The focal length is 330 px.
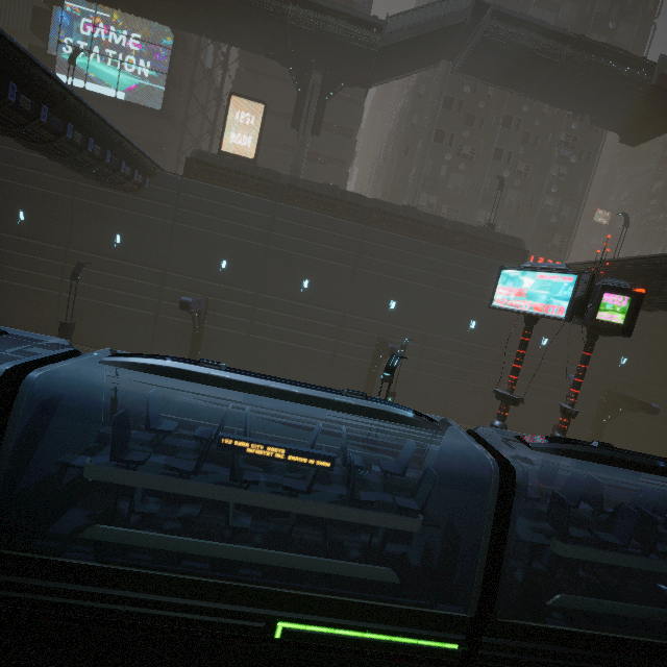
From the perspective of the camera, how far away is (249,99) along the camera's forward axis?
72.2 ft

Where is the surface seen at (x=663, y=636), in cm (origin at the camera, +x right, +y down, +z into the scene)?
(631, 579, 638)

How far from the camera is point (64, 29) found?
2816 cm

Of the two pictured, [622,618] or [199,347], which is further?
[199,347]

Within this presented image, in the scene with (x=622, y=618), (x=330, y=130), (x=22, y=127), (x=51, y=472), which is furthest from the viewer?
(x=330, y=130)

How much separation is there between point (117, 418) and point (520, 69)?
33.0m

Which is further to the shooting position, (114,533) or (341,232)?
(341,232)

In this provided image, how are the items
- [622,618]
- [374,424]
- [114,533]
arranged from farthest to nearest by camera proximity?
[374,424] > [622,618] > [114,533]

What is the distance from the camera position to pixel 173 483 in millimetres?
5324

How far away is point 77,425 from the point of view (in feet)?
21.5

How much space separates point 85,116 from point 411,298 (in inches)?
769

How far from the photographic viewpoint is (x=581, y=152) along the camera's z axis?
3422 centimetres

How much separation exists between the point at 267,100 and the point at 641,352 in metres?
37.5

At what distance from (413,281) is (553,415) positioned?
594 inches

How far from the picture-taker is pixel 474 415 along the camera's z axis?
977 inches

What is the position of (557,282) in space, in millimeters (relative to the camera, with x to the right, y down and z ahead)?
(6986, -1580, 10422)

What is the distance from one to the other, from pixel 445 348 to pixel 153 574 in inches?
850

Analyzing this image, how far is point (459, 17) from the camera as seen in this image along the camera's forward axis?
21.9 metres

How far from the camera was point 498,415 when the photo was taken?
465 inches

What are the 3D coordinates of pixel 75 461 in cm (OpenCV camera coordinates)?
(-436, 216, 564)

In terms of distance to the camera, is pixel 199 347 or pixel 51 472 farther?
pixel 199 347

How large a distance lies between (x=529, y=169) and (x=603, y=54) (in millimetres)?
11761

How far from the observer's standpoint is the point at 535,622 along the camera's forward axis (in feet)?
19.6
